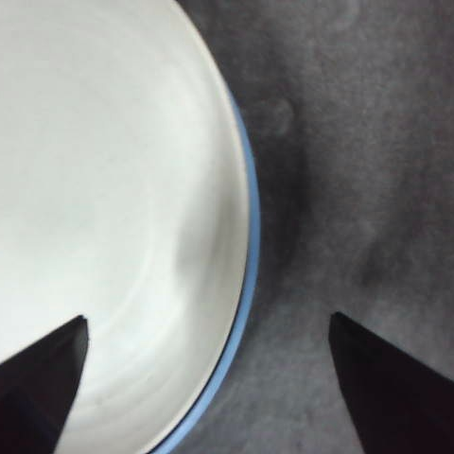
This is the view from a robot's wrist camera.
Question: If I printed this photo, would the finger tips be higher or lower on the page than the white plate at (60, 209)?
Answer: lower

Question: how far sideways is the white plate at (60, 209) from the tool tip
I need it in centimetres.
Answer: 6.2 cm left

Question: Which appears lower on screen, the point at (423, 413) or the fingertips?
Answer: the point at (423, 413)

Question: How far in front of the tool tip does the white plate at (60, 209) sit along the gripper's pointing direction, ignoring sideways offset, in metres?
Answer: 0.062 m

